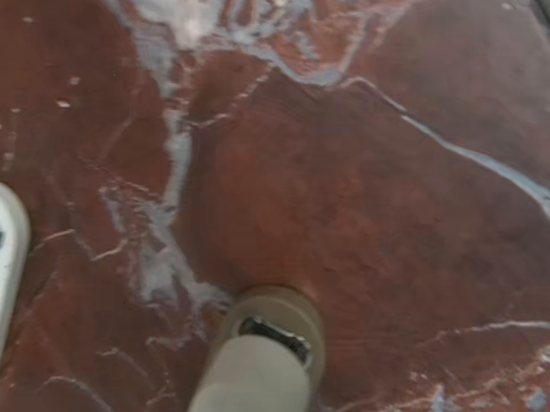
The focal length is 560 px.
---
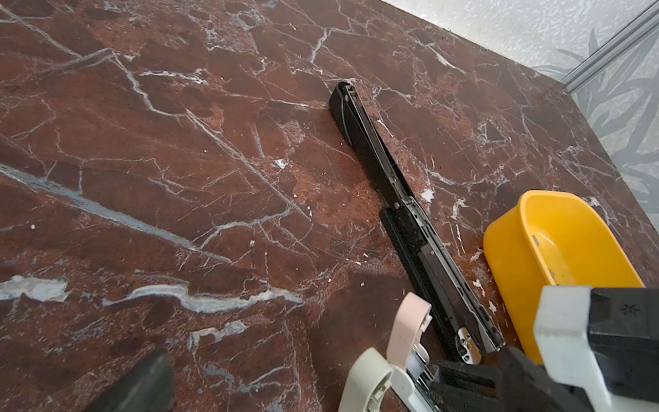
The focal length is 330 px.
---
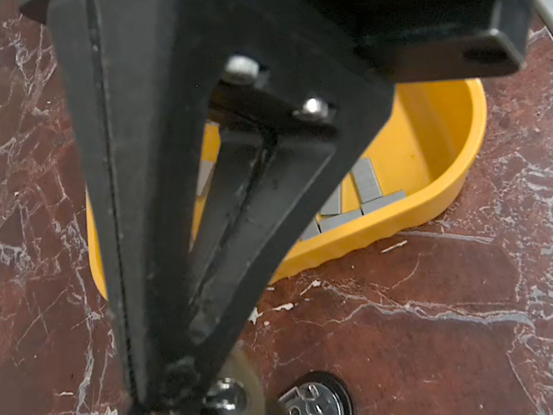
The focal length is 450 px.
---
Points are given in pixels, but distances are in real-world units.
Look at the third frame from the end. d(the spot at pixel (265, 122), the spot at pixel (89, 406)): 9.7 centimetres
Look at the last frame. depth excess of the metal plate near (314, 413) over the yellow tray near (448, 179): 4.0 centimetres
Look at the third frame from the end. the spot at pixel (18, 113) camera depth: 15.1 centimetres
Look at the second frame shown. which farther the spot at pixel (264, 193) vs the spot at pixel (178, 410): the spot at pixel (264, 193)
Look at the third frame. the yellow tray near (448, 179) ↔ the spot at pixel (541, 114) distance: 10.2 centimetres
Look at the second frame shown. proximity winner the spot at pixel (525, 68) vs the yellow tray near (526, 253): the yellow tray near (526, 253)
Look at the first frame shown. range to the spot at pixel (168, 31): 13.9 centimetres
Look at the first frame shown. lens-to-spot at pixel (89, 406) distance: 16.8 centimetres
